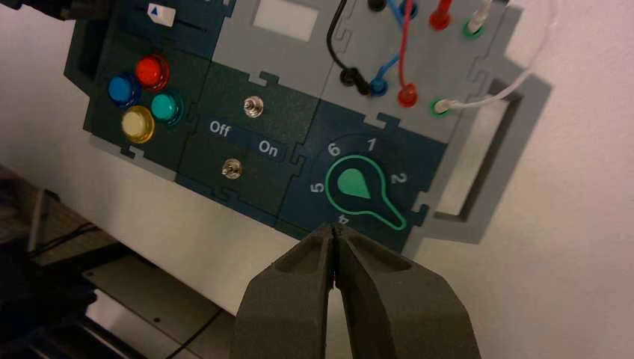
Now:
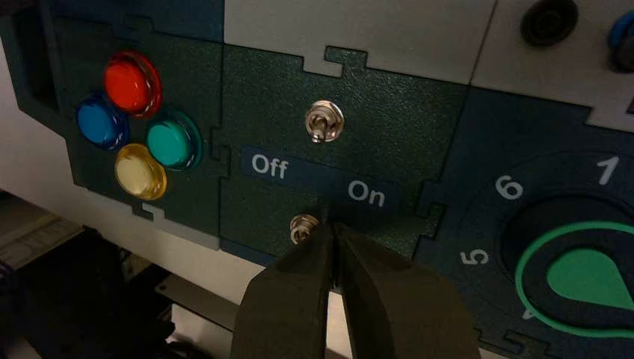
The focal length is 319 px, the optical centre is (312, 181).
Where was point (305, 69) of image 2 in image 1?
[249, 80]
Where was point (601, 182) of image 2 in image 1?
[369, 149]
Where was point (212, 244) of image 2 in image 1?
[170, 177]
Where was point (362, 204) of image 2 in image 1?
[265, 154]
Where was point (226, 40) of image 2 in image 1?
[212, 59]
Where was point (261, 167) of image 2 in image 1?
[214, 128]
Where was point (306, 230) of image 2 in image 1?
[233, 168]
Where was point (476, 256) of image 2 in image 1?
[318, 187]
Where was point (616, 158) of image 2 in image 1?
[374, 139]
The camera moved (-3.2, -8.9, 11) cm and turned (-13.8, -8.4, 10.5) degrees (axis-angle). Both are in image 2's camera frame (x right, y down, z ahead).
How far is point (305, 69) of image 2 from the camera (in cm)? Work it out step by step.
Match in image 1: (249, 80)
Lens distortion: small
Without the rotation = (249, 80) rotated by (13.8, 8.4, -10.5) degrees = (266, 1)
Shift in y = 1 - 69 = -68 px
Pixels from centre = 1 - 181 = -180 px
Depth = (focal length * move down - pixels from centre * move ahead) / shift = (319 * (-8.9) - (-180) * 11) / (-68) = (-2839.1 - (-1980)) / (-68) = -859.1 / (-68) = 12.6 cm
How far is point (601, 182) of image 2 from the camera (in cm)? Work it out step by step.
Match in image 1: (369, 149)
Lens distortion: small
Without the rotation = (369, 149) rotated by (13.8, 8.4, -10.5) degrees = (409, 50)
Shift in x = 409 - 601 = -192 px
Pixels from centre = 409 - 312 = 97 px
Depth = (focal length * move right - pixels from centre * move ahead) / shift = (319 * (-3.2) - 97 * 11) / (-192) = (-1020.8 - 1067) / (-192) = -2087.8 / (-192) = 10.9 cm
